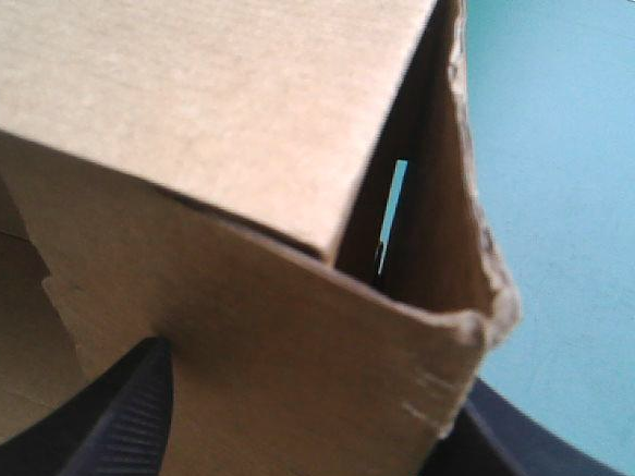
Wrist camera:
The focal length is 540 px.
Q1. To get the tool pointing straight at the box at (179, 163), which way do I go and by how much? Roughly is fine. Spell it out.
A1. Left: two centimetres; up: five centimetres

